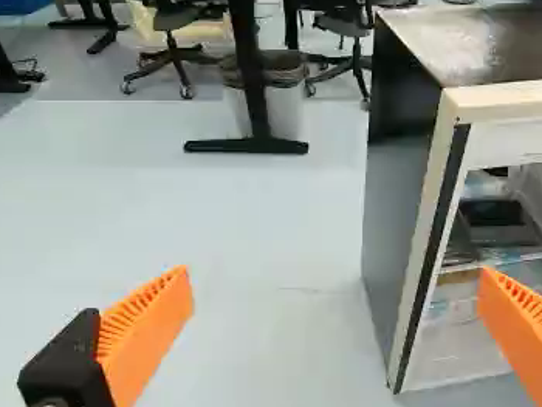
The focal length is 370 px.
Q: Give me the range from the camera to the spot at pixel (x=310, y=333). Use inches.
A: 41.9
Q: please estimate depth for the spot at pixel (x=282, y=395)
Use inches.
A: 37.6
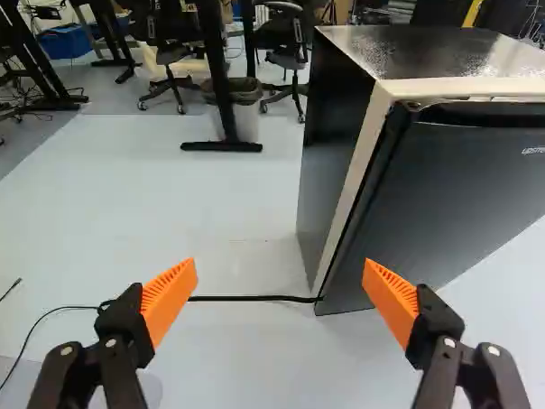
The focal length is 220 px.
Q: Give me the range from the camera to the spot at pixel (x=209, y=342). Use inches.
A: 30.5
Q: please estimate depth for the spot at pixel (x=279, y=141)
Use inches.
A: 64.7
